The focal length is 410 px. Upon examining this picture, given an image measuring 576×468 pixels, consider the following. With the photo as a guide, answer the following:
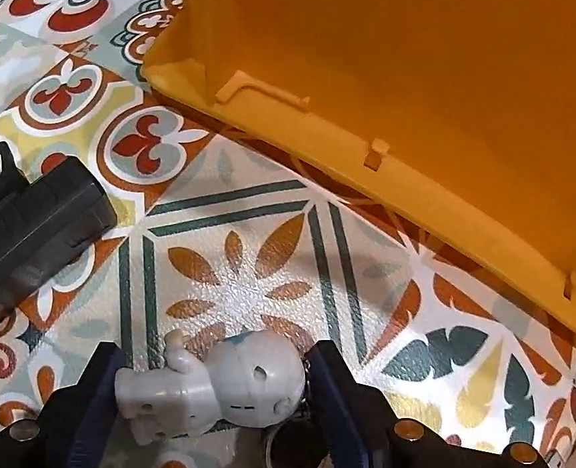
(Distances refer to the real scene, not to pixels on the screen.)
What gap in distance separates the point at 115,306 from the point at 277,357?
0.060 meters

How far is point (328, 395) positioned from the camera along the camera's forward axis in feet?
0.315

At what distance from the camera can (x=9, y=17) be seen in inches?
6.96

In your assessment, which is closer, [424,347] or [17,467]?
[17,467]

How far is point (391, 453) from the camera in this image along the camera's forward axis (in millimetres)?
73

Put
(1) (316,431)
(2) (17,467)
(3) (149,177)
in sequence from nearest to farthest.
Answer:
(2) (17,467) → (1) (316,431) → (3) (149,177)

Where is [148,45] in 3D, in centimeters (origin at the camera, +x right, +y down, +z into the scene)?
(-6.3, -9.0, 17.2)

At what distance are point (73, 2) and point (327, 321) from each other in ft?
0.705

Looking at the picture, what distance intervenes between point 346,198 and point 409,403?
0.253 feet

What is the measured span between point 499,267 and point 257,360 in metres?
0.093

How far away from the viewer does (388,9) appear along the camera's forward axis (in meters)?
0.090

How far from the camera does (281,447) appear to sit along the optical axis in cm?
11.6

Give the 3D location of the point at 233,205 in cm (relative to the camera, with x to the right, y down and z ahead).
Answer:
(-1.9, -1.0, 14.5)

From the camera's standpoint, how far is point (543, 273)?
13.6cm

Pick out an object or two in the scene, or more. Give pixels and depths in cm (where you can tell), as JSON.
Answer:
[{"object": "table", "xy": [275, 274], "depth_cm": 13.8}, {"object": "dark key ring", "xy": [293, 451]}, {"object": "small white robot figurine", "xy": [209, 388], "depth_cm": 9.8}]

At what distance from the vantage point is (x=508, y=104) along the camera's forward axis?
3.77 inches

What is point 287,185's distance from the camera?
15.2cm

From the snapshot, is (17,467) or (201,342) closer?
(17,467)
